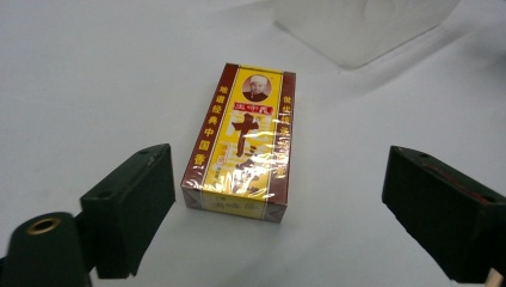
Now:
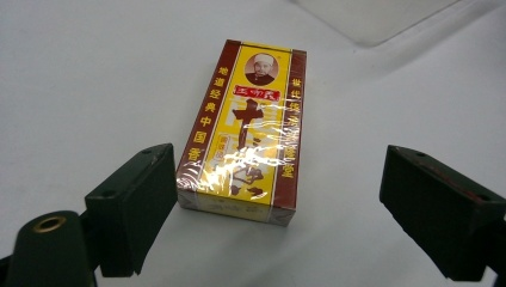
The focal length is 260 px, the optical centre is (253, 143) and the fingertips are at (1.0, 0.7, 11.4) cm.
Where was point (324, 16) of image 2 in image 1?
[311, 41]
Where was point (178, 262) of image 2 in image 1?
[180, 256]
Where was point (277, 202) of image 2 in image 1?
[271, 199]
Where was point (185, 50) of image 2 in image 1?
[189, 71]
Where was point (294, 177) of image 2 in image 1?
[285, 178]
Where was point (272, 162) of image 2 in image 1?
[267, 165]
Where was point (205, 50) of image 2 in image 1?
[207, 71]
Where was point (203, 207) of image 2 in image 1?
[207, 206]
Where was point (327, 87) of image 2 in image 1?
[315, 104]
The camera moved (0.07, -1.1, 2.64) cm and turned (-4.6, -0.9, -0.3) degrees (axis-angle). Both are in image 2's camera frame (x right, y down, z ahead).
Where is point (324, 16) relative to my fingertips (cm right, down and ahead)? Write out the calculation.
In image 1: (311, 41)
Lens distortion: small
Corrected for the turn = (311, 41) rotated by (4.6, 0.9, 0.3) degrees = (318, 16)
Shift in x = 318 − 324 = -6 px, too small to triangulate
Estimated depth ≈ 30.2 cm
Right of the camera ≈ 8.3 cm
Down from the camera ≈ -14.9 cm
From the fingertips = (right, down, depth) − fingertips = (8.3, -14.9, 30.2) − (1.0, 0.7, 11.4) = (7.3, -15.6, 18.8) cm
Is that point where the fingertips would close? no
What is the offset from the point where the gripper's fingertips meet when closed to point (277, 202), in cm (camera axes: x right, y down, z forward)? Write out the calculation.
In image 1: (271, 199)
Lens distortion: small
Corrected for the turn = (271, 199) rotated by (4.6, 0.9, 0.3) degrees = (275, 178)
Shift in y = 178 − 202 = -24 px
Pixels from centre = 178 − 143 = 35 px
Depth = (focal length × move down − pixels from centre × move ahead) / shift = (260 × (-1.1) − 35 × 2.64) / (-24) = (-286 − 92.4) / (-24) = -378.4 / (-24) = 15.8 cm
Right of the camera = (x − centre x) × depth / focal length = (277 − 253) × 15.8 / 260 = 1.5 cm
Down from the camera = (y − centre y) × depth / focal length = (202 − 143) × 15.8 / 260 = 3.6 cm
From the fingertips = (right, down, depth) − fingertips = (1.5, 3.6, 15.8) − (1.0, 0.7, 11.4) = (0.5, 2.9, 4.4) cm
Is that point where the fingertips would close? no
